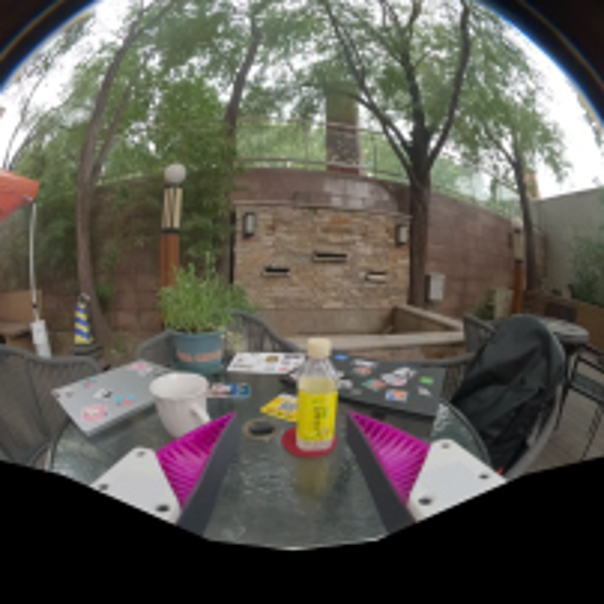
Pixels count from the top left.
1. The point at <91, 279> further away than the point at <303, 127>? (Y/N)
N
2. Need depth of the point at <127, 162> from the camera. In metres, please. Number only.
2.35
3. Does the photo show a white cup? (Y/N)
Y
4. What's the depth of the brick wall at <333, 255> in this frame, in metres? Number only.
3.65
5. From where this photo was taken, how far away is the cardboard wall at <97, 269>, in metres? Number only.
No cardboard wall in this image
